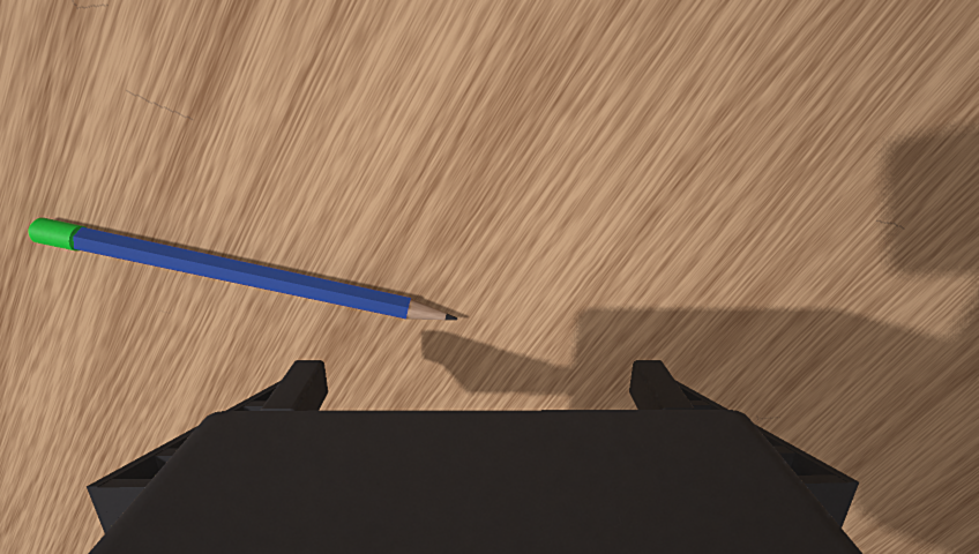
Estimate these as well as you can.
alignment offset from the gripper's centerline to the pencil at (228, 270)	left by 84 mm, up by 22 mm
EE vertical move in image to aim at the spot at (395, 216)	up
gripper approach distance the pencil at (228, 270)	30 mm
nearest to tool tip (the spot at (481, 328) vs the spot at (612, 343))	the spot at (481, 328)
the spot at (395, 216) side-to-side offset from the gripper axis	left by 28 mm
